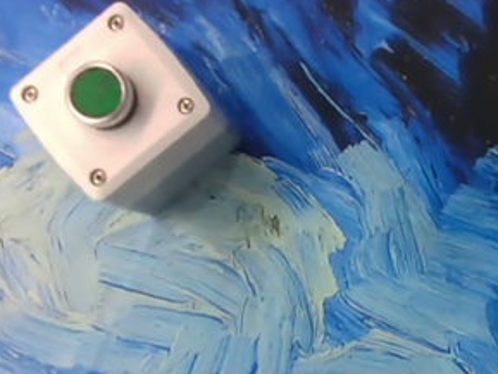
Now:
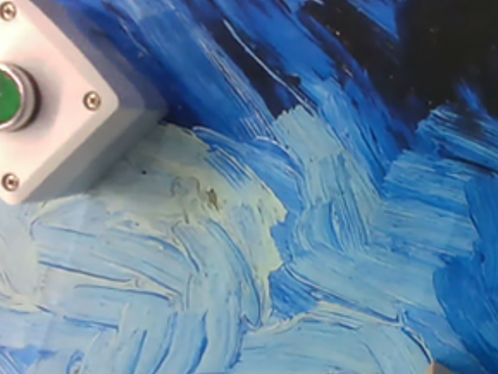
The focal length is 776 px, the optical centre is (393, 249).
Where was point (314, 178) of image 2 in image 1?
[374, 208]
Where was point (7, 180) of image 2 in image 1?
[95, 175]
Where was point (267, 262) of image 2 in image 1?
[323, 289]
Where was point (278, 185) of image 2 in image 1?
[339, 214]
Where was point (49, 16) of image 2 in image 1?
[152, 31]
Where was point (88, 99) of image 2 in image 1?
[182, 104]
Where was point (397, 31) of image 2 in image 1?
[459, 78]
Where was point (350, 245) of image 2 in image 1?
[406, 274]
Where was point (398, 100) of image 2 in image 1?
[458, 139]
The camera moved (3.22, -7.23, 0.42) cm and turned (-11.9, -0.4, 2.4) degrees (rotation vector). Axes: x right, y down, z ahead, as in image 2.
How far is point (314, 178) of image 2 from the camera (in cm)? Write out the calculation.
Same point in image 1: (374, 208)
Lens distortion: small
With the camera's turn undone = (374, 208) rotated by (11.9, 0.4, -2.4) degrees = (374, 43)
Disparity in y = 43 − 178 = -135 px
Pixels from centre = 43 − 249 = -206 px
Depth = (focal length × move down − pixels from centre × move ahead) / disparity = (776 × (-7.23) − (-206) × 0.42) / (-135) = (-5610.48 − (-86.52)) / (-135) = -5523.96 / (-135) = 40.9 cm
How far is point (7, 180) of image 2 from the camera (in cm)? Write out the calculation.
Same point in image 1: (95, 175)
Lens distortion: small
With the camera's turn undone = (95, 175) rotated by (11.9, 0.4, -2.4) degrees = (83, 20)
Disparity in y = 20 − 180 = -160 px
Pixels from centre = 20 − 249 = -229 px
Depth = (focal length × move down − pixels from centre × move ahead) / disparity = (776 × (-7.23) − (-229) × 0.42) / (-160) = (-5610.48 − (-96.18)) / (-160) = -5514.3 / (-160) = 34.5 cm
